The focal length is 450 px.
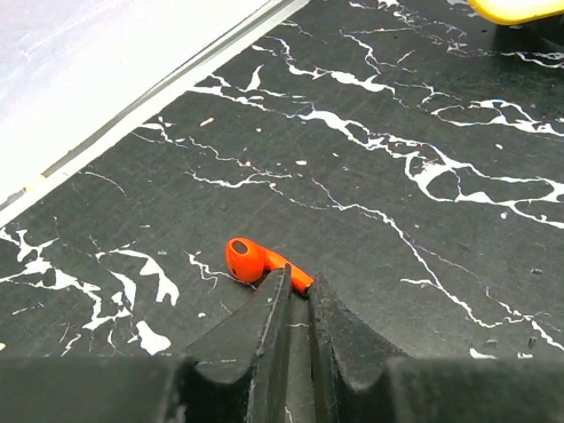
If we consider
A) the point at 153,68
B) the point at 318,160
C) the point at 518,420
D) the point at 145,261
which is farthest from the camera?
the point at 153,68

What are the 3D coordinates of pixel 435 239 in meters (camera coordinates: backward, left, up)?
(-0.162, -0.056, -0.010)

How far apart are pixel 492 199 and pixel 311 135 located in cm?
8.2

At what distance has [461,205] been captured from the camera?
17.1cm

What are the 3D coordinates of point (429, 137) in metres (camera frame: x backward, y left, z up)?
(-0.198, -0.066, 0.033)

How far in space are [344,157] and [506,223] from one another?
70mm

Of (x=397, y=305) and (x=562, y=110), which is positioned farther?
(x=562, y=110)

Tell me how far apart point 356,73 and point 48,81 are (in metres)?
0.149

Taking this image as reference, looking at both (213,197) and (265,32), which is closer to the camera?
(213,197)

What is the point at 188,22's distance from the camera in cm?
26.9

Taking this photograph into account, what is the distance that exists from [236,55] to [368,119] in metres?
0.091

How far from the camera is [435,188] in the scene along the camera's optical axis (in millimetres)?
178

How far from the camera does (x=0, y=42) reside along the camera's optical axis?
19.3 cm

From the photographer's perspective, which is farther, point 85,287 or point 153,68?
point 153,68

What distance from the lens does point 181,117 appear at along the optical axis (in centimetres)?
22.1

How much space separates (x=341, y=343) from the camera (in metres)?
0.085

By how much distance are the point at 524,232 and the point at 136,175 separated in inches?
6.23

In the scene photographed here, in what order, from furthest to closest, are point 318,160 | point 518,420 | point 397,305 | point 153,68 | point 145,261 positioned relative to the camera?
point 153,68, point 318,160, point 145,261, point 397,305, point 518,420

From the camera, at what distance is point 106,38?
23.2 centimetres

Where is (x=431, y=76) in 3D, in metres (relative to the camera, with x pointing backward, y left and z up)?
(-0.227, -0.076, 0.069)

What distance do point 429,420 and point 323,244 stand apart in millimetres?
135

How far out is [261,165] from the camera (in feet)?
0.640

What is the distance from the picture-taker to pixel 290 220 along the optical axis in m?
0.174
